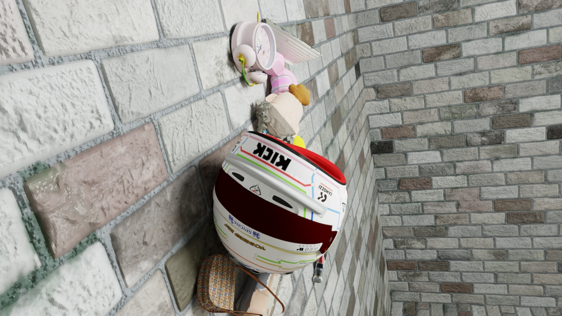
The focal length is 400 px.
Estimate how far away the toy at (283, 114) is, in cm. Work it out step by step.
Edge pixels: (291, 84), (291, 143)
Real size ≈ 14.4 cm
Size in pixels = 143 − 84 = 59 px
Depth = focal length × real size / size in pixels = 400 × 14.4 / 59 = 97.6 cm
